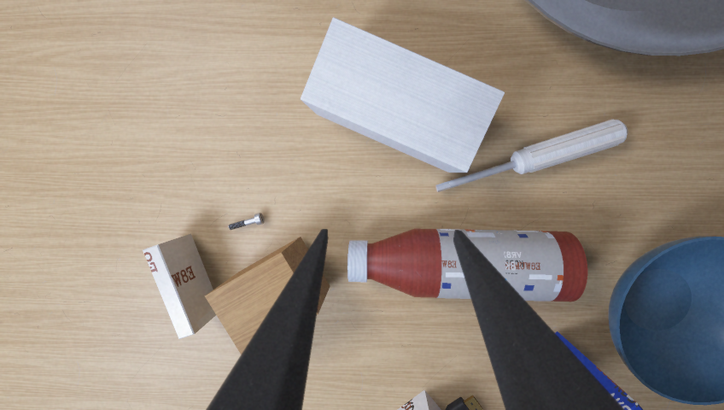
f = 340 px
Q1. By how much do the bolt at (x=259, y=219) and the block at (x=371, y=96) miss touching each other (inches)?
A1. 3.5 inches.

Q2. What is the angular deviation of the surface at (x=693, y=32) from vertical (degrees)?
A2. 55°.

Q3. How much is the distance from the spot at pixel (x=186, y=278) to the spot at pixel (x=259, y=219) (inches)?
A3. 2.7 inches.

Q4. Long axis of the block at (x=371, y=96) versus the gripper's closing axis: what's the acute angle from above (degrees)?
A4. 23°.

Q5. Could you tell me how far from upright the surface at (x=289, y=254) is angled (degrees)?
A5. 0°.

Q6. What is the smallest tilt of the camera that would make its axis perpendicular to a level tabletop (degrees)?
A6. 6°.

